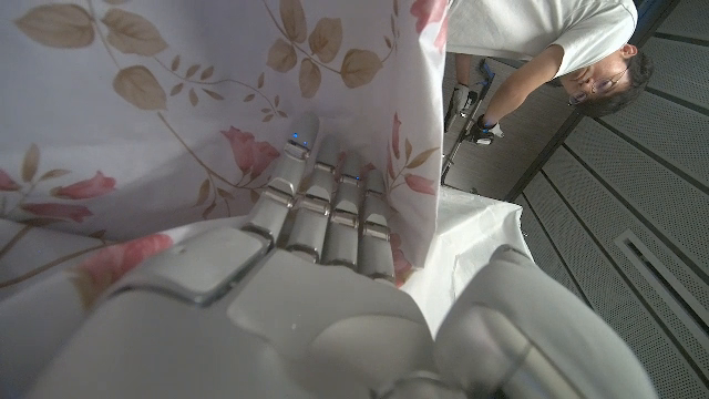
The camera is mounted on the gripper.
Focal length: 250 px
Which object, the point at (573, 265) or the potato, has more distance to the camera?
I'd need a view that shows the potato, and this one doesn't.
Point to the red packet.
I can't spot any red packet.
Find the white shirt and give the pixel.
(532, 32)
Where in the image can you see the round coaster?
I can't tell, because I don't see any round coaster.
